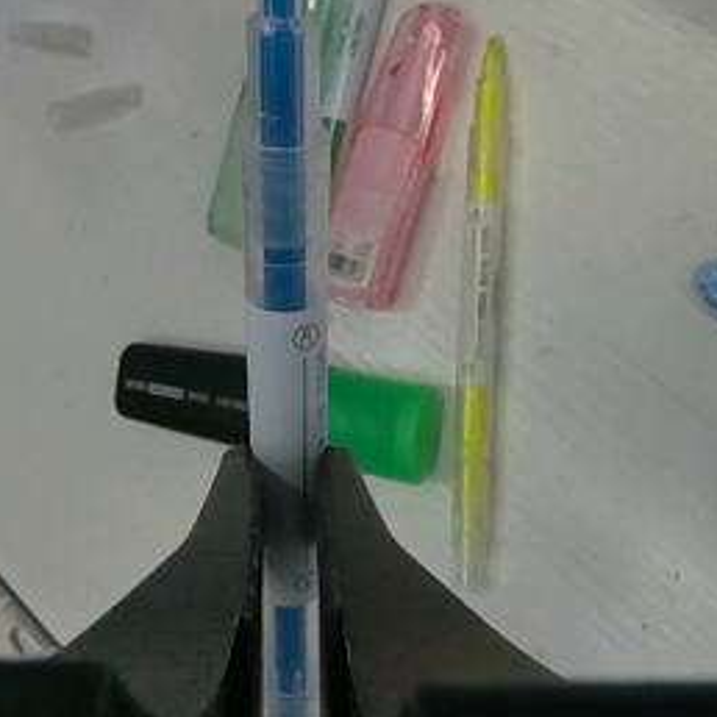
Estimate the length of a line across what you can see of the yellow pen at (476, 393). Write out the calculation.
Physical size ~ 14.4 cm
Edge pixels: (468, 585), (491, 41)
Apparent size = sqrt((491 - 468)**2 + (585 - 41)**2) = 544 px
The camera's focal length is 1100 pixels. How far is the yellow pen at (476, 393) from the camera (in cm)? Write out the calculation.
Distance = focal length * physical size / apparent size = 1100 * 14.4 / 544 = 29.1 cm
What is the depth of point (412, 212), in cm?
29.6
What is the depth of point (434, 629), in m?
0.09
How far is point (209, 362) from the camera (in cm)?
32.1
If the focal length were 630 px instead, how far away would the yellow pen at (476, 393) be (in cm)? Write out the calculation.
Distance = focal length * physical size / apparent size = 630 * 14.4 / 544 = 16.7 cm
